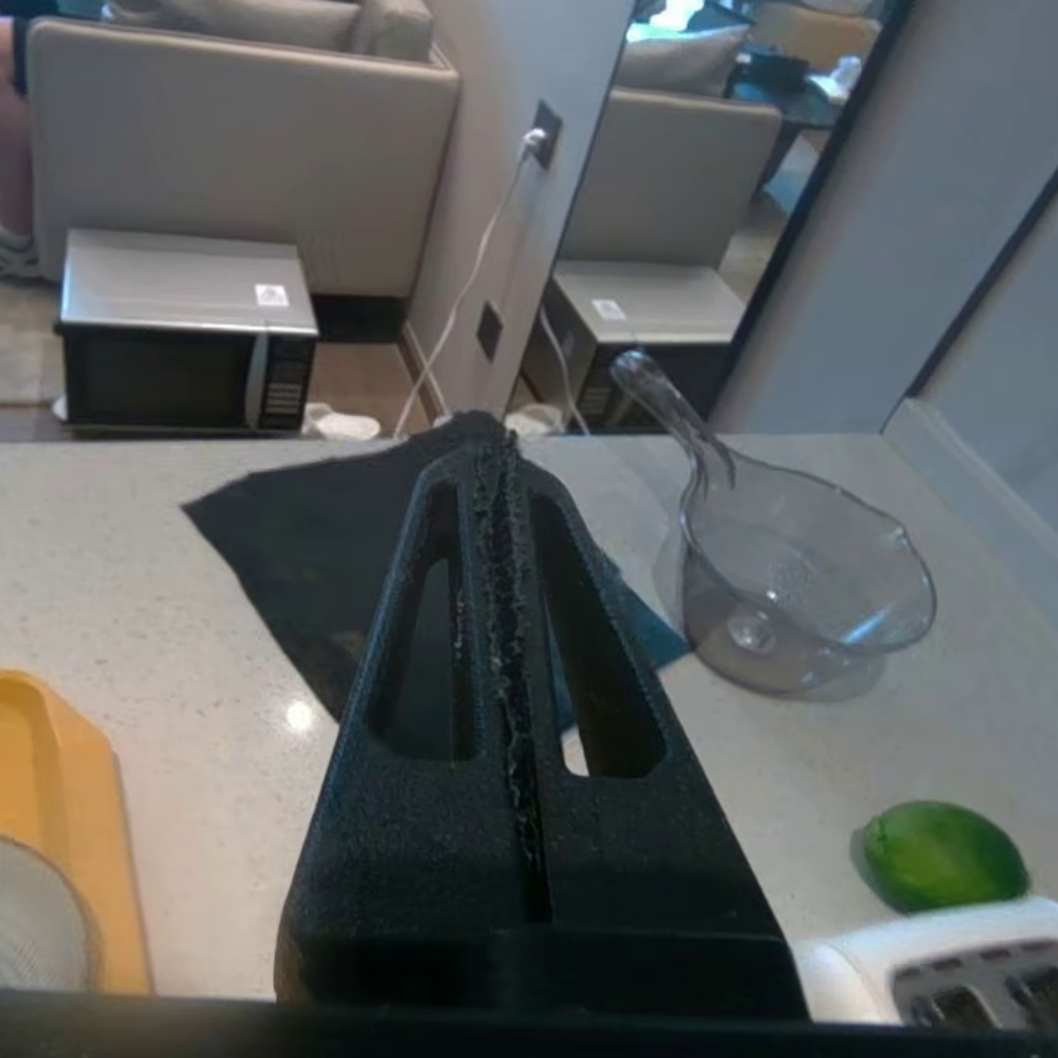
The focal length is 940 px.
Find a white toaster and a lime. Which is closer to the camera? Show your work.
White toaster: pixel (979, 977), depth ≈ 33.9 cm
Lime: pixel (942, 851), depth ≈ 51.6 cm
Depths: 33.9 < 51.6
Closer to the camera: white toaster
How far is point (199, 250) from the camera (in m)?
1.987
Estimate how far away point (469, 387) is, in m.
1.968
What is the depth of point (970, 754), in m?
0.641
